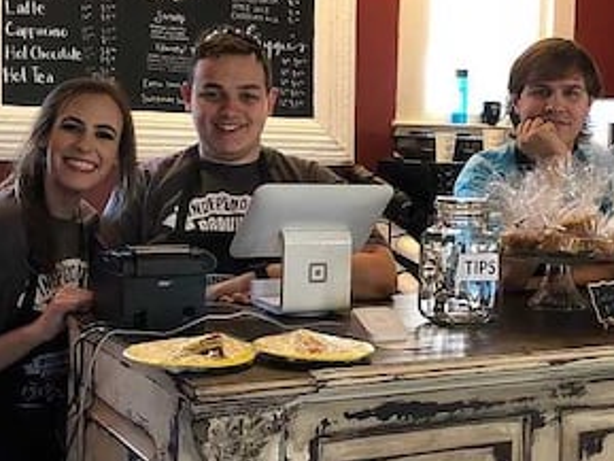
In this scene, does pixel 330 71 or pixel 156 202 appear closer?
pixel 156 202

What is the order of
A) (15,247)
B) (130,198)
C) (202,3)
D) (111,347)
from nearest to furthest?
(111,347) < (15,247) < (130,198) < (202,3)

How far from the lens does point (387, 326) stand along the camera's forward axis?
1729 millimetres

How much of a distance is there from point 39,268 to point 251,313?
0.46 m

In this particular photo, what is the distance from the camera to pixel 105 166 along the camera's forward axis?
2182mm

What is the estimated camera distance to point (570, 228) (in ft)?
6.48

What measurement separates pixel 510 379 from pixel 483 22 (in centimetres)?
359

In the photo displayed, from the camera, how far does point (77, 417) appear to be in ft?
5.94

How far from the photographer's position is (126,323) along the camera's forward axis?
1653 millimetres

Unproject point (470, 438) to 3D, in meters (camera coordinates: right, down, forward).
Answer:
(0.24, 0.31, 1.60)

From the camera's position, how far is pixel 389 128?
4.61m

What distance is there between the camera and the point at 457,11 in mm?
4894

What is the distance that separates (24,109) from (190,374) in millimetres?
2690

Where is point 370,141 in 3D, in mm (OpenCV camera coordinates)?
(268, -375, 4593)

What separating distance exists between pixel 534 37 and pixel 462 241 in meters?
3.38

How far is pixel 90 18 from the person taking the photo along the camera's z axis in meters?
3.95

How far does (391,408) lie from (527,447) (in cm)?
26

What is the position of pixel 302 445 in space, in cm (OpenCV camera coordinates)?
(-1, 29, 147)

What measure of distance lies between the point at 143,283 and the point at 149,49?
256 cm

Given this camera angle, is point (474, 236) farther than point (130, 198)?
No

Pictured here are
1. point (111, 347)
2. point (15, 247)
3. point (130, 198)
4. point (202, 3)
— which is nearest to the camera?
point (111, 347)

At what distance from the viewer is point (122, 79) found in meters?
4.03

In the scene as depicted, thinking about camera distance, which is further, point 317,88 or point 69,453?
point 317,88
